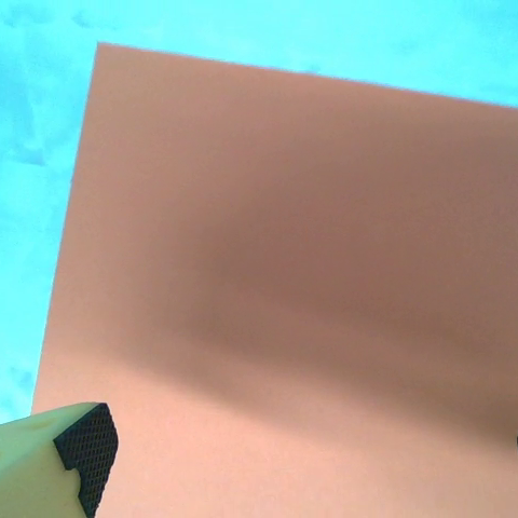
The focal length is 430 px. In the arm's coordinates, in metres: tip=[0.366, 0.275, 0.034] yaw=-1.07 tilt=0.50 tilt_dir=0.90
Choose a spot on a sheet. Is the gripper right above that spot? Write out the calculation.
Sheet: at (327, 237)
Where the gripper would land: (335, 394)
Gap right in the picture ~ -0.002 m
Gap up in the picture ~ 0.042 m
Picture right, in the arm's axes = (cos(yaw), sin(yaw)) = (cos(-1.07), sin(-1.07)) = (0.480, -0.877)
Picture up, in the arm's axes = (-sin(yaw), cos(yaw)) = (0.877, 0.480)
Move = gap right * picture right + gap up * picture up = -0.002 * (0.480, -0.877) + 0.042 * (0.877, 0.480) = (0.036, 0.022) m
Goal = tip + move = (0.366, 0.275) + (0.036, 0.022) = (0.402, 0.297) m
Length of the move = sqrt(0.036**2 + 0.022**2) = 0.042 m
Lined up (within 0.02 m)? 0.042 >= 0.02, so no
